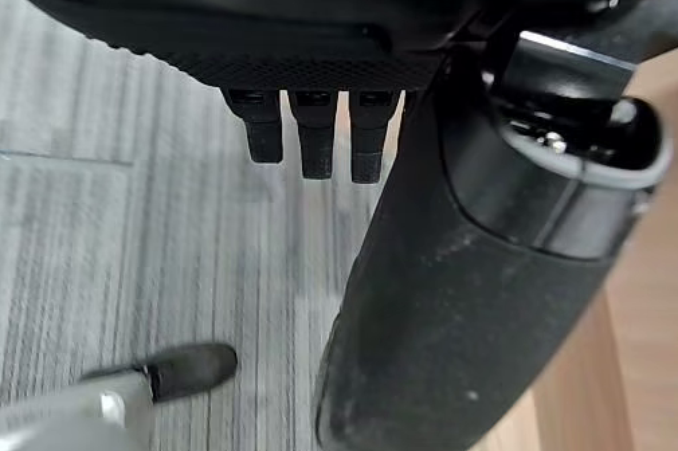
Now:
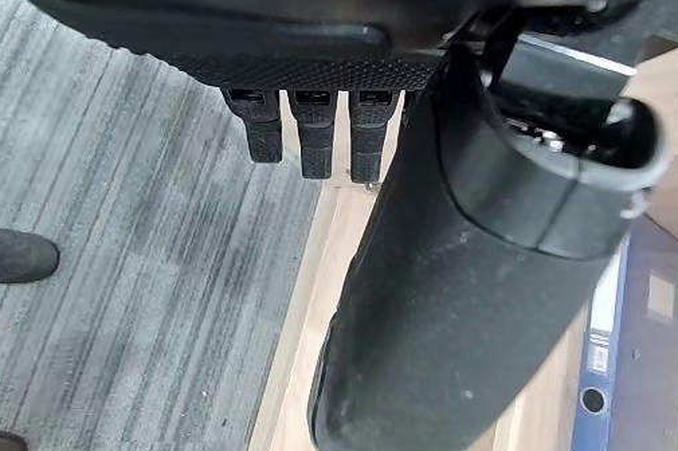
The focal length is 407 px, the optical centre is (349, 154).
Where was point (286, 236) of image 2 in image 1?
hidden
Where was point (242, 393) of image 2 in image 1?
hidden
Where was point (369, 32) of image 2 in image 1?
on the gripper
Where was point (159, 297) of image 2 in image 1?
hidden
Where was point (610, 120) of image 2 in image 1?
on the gripper
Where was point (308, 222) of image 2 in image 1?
hidden
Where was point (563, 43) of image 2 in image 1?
moved
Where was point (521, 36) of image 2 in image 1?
on the gripper
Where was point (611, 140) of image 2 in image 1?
on the gripper
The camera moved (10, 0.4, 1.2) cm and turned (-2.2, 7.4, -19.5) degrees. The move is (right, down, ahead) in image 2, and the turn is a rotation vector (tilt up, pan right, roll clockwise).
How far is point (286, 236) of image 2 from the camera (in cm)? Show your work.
Match in image 1: hidden, so can't triangulate
Depth by eye: about 77.5 cm
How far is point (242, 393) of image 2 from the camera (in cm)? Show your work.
Match in image 1: hidden, so can't triangulate
Depth by eye: about 70.8 cm
